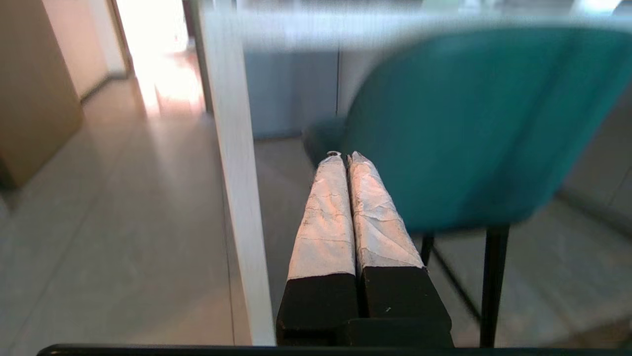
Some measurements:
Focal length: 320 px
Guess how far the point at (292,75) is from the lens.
2.04 meters.
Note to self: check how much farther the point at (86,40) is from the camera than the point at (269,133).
1.00 meters.
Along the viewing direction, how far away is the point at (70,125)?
2.21 meters.
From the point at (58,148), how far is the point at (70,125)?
0.29 meters.
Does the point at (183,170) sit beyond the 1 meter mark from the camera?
Yes.
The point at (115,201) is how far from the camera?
1.54 meters.
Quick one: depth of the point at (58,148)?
2.00 meters.
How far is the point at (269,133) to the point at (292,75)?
0.41 meters.
